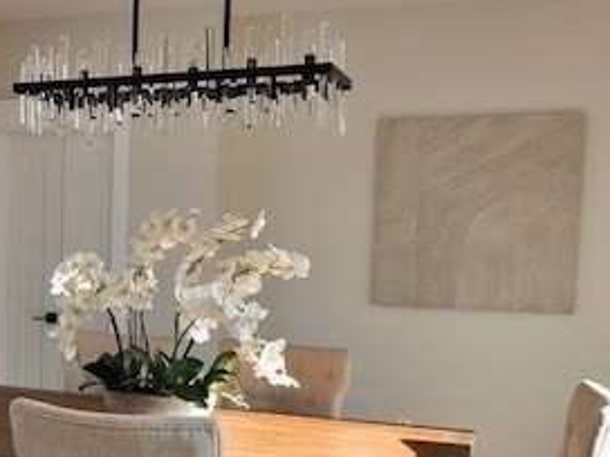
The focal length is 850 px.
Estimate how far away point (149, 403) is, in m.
2.54
